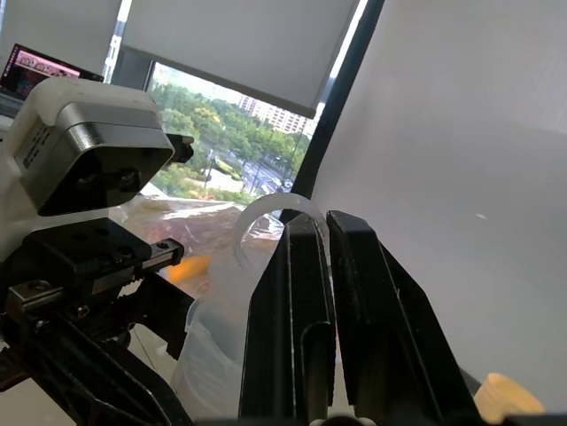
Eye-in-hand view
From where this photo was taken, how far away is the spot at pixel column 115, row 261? Approx. 5.4 inches
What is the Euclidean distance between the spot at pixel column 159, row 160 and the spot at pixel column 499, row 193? Approx. 23.9 inches
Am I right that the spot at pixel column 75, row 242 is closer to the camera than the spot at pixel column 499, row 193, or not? Yes
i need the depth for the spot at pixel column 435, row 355 Approx. 2.3 inches
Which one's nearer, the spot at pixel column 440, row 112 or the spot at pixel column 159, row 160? The spot at pixel column 159, row 160
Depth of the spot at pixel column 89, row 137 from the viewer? Approx. 4.2 inches
